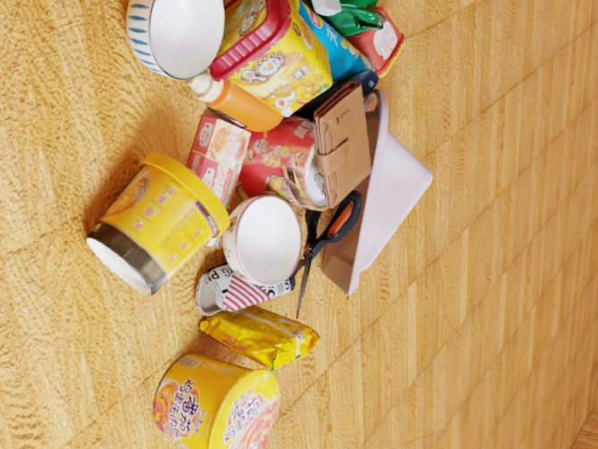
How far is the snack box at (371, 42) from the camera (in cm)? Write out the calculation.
Edge pixels: (346, 36), (382, 78)
Real size ~ 8.2 cm
Apparent size = sqrt((382 - 346)**2 + (78 - 36)**2) = 55 px
Focal length ~ 820 px
Distance from the camera = focal length * real size / apparent size = 820 * 8.2 / 55 = 122.3 cm
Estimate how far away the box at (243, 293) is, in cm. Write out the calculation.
Edge pixels: (194, 296), (294, 277)
Real size ~ 13.5 cm
Apparent size = sqrt((294 - 194)**2 + (296 - 277)**2) = 102 px
Distance from the camera = focal length * real size / apparent size = 820 * 13.5 / 102 = 108.5 cm
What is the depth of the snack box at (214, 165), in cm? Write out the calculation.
Edge pixels: (246, 130), (222, 204)
Real size ~ 9.7 cm
Apparent size = sqrt((246 - 222)**2 + (204 - 130)**2) = 78 px
Distance from the camera = focal length * real size / apparent size = 820 * 9.7 / 78 = 102.0 cm
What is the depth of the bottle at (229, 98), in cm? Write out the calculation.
Edge pixels: (191, 78), (275, 126)
Real size ~ 11.7 cm
Apparent size = sqrt((275 - 191)**2 + (126 - 78)**2) = 97 px
Distance from the camera = focal length * real size / apparent size = 820 * 11.7 / 97 = 98.9 cm
